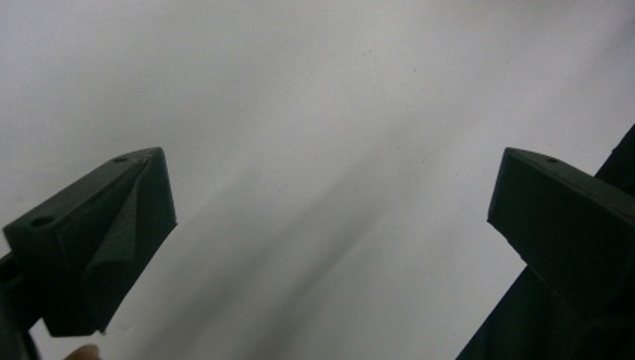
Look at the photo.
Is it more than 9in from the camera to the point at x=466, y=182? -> no
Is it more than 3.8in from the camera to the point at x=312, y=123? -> yes
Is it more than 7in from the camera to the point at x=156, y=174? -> no
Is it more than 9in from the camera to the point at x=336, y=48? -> no
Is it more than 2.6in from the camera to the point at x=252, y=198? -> yes
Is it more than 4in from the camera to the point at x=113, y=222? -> no
